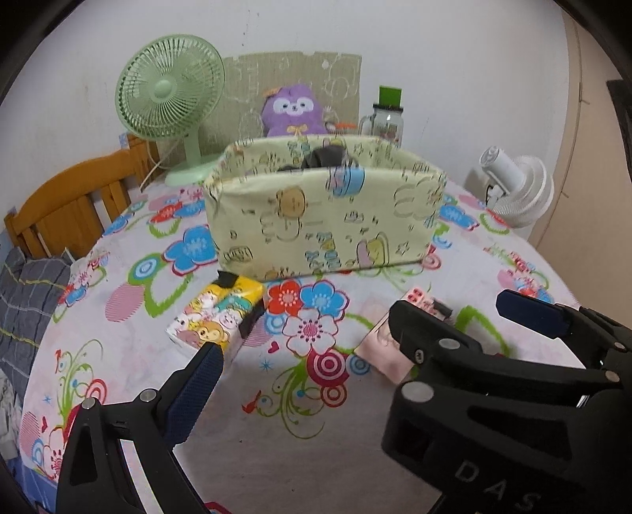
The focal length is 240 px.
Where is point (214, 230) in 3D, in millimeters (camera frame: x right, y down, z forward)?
(-77, -34, 165)

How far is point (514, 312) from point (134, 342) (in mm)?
290

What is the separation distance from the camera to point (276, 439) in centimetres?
12.0

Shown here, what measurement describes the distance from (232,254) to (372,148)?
228mm

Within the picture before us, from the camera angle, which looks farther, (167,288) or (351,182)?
(167,288)

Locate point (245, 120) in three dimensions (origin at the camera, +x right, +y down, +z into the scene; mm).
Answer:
(-188, -400, 511)

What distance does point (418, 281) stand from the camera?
0.716 feet

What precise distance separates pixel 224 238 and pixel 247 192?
0.133 ft

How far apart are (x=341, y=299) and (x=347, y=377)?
7.1cm

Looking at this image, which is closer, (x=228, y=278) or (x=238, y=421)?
(x=238, y=421)

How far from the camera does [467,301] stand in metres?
0.199

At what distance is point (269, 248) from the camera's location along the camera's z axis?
0.603 feet

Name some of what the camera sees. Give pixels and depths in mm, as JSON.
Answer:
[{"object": "yellow tissue pack", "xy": [217, 312], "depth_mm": 158}, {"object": "pink tissue pack", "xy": [379, 344], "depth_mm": 160}, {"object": "pale yellow fabric box", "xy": [324, 222], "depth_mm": 178}]

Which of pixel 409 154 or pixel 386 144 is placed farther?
pixel 386 144

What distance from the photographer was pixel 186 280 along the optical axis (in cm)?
21.7

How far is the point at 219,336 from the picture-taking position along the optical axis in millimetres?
144

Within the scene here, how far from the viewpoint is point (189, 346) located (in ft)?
0.456

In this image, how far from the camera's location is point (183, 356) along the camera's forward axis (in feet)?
0.517
